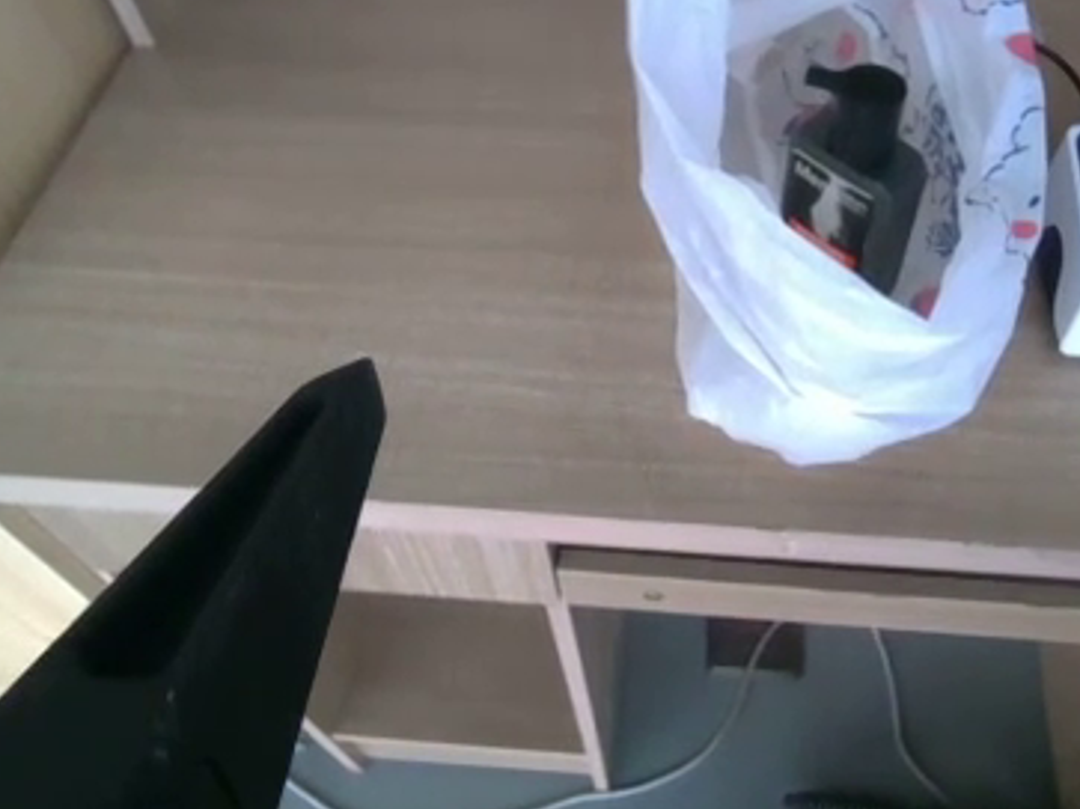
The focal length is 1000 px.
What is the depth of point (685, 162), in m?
0.37
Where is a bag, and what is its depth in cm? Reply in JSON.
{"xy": [831, 322], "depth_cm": 35.3}
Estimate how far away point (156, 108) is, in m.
0.59
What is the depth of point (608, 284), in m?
0.52
